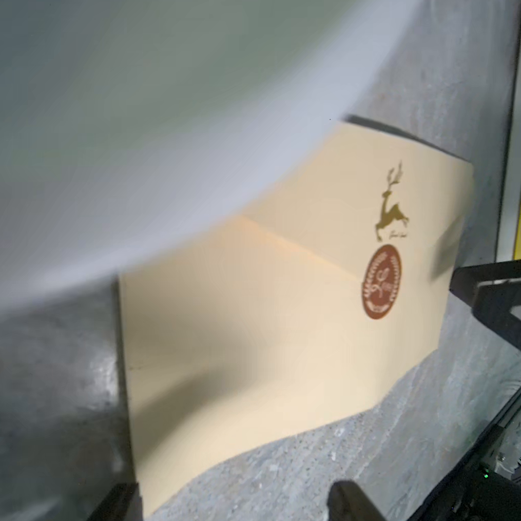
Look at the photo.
Which edge of the photo, left or right, is the maroon seal farther from?
left
Which of the maroon seal or the envelope would a right-to-left scan of the image pass over second?
the envelope
